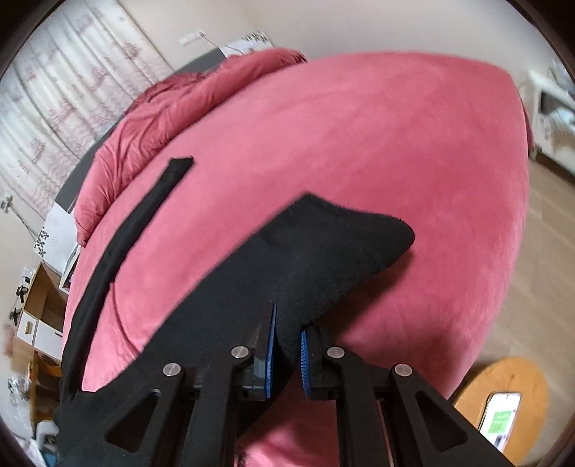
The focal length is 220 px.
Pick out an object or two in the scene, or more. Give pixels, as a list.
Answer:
- phone [501,420]
- round wooden stool [521,381]
- black pants [323,252]

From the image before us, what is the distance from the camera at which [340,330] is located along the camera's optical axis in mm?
156

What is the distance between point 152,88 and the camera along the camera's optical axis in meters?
1.141

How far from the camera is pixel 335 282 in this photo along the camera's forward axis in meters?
0.134

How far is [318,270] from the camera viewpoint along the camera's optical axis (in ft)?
0.462

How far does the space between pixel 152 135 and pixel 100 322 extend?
3.037 ft

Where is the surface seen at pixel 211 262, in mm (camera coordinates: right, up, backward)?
(-86, -12, -251)

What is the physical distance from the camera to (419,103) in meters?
0.275

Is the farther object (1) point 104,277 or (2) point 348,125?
(1) point 104,277

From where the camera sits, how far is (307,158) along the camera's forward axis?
29.2 centimetres

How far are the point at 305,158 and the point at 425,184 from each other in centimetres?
16.6

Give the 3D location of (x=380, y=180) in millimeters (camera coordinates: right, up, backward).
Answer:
(105, 79, -219)

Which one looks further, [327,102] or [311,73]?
[311,73]

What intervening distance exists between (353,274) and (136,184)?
959 mm

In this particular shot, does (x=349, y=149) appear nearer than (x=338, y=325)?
No

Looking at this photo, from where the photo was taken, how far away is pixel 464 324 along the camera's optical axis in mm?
115

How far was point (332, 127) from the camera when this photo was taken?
0.315 meters

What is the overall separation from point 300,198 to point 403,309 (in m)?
0.154
